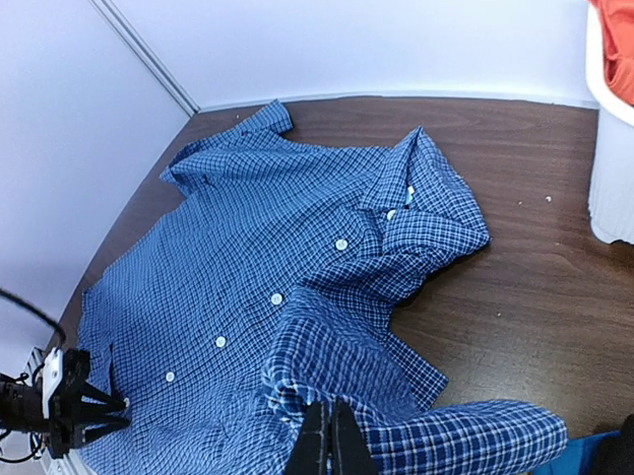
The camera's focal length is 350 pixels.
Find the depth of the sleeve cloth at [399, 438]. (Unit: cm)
10.1 centimetres.
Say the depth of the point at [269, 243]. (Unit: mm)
425 millimetres.
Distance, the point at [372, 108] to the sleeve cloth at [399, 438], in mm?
477 millimetres.
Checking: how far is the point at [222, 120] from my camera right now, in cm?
69.9 centimetres.
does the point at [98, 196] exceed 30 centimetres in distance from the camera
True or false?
True.
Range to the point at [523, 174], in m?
0.326 metres.
